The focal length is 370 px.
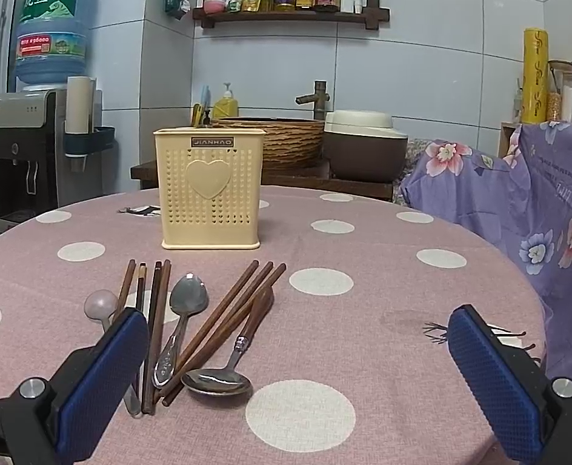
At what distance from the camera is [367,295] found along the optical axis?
0.385 m

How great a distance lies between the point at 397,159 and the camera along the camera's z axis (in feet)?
3.113

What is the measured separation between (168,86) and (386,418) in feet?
4.314

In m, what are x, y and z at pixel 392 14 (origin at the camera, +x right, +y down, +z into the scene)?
(0.410, -0.832, 1.212)

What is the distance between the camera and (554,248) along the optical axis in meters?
0.796

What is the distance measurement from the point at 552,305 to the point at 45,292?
0.976m

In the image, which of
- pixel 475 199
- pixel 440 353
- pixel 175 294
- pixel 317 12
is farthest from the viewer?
pixel 317 12

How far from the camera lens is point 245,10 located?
1.221m

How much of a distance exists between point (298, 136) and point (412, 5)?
757mm

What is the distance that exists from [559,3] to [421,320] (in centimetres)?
144.6

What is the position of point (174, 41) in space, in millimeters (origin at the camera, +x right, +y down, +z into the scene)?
(-425, -707, 1223)

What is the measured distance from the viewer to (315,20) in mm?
1273

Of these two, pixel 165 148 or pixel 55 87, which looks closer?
pixel 165 148

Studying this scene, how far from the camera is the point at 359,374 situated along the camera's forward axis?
0.263 metres

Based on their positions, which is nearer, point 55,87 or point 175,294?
point 175,294

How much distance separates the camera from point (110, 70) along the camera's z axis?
1.061m

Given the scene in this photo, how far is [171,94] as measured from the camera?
128.2 centimetres

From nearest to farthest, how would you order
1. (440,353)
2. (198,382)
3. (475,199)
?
(198,382) → (440,353) → (475,199)

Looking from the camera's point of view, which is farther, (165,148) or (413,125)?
(413,125)

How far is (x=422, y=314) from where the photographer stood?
0.346 m

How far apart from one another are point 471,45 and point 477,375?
1.501 metres

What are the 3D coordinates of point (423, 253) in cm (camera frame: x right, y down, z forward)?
(19.2, 3.2, 49.9)

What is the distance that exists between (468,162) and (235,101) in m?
0.902
